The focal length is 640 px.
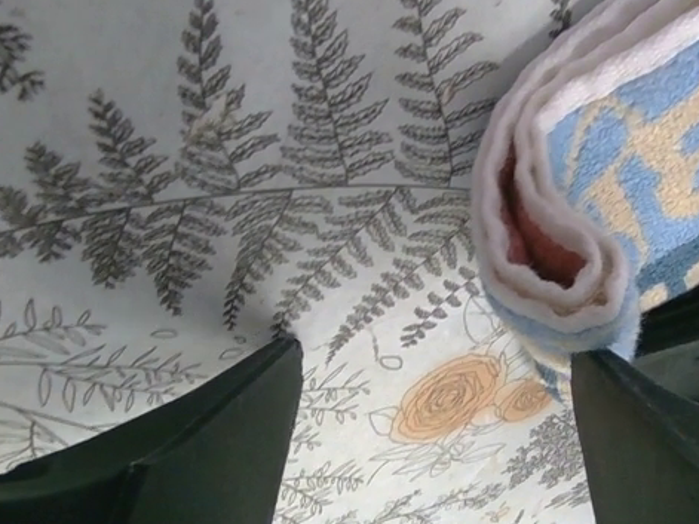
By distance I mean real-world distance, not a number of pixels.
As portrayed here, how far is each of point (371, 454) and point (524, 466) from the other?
9.3 cm

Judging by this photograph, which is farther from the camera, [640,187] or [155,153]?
[640,187]

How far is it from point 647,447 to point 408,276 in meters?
0.076

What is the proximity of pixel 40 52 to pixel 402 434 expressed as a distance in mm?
147

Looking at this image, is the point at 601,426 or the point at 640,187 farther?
the point at 640,187

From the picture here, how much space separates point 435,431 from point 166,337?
10.4 centimetres

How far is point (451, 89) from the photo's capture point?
12.3 cm

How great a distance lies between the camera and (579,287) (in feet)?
0.389

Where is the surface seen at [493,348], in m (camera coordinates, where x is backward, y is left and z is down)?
(-0.190, -0.044, 0.026)

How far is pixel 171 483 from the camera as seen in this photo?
83 mm

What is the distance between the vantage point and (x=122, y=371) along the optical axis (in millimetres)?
137

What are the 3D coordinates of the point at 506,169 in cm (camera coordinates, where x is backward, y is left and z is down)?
(-12.7, -3.2, -1.9)

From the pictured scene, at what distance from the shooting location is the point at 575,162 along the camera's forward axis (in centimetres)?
12.9

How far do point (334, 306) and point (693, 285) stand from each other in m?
0.115

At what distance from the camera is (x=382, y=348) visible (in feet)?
0.549

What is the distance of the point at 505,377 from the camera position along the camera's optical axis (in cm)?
20.5

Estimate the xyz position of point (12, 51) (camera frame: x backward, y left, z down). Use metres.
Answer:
(-0.092, 0.044, -0.028)

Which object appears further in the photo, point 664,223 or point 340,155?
point 664,223

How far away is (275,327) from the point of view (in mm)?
147

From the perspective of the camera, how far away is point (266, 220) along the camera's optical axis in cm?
12.7

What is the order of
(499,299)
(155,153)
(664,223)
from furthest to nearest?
1. (664,223)
2. (499,299)
3. (155,153)

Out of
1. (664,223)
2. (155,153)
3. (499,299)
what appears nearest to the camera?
(155,153)

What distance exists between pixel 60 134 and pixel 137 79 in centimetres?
1.4
